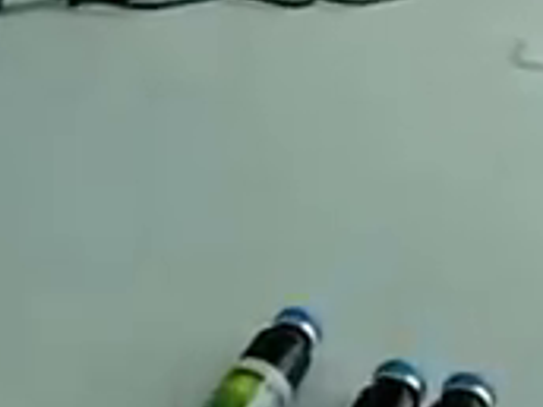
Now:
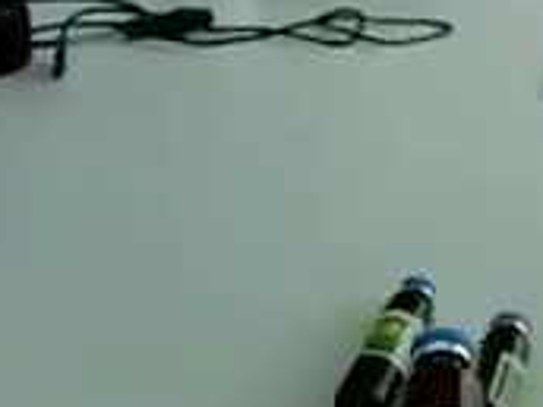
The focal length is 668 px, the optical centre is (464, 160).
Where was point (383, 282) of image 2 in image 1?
[272, 297]
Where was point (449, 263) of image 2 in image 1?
[361, 272]
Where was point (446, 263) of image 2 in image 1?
[357, 272]
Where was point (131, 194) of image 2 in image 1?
[17, 182]
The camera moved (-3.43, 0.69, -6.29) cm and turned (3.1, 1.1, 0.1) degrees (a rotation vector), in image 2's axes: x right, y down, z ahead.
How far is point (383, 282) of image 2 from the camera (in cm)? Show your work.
Match in image 1: (272, 297)
Lens distortion: too large to triangulate
Estimated depth: about 27.2 cm
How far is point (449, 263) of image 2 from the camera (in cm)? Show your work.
Match in image 1: (361, 272)
Lens distortion: small
Without the rotation = (361, 272) rotated by (-3.1, -1.1, -0.1) degrees = (347, 310)
Shift in x = 347 - 449 = -102 px
Pixels from centre = 347 - 464 = -117 px
Depth = (focal length * move right - pixels from centre * move ahead) / shift = (668 * (-3.43) - (-117) * (-6.29)) / (-102) = (-2291.24 - 735.93) / (-102) = -3027.17 / (-102) = 29.7 cm
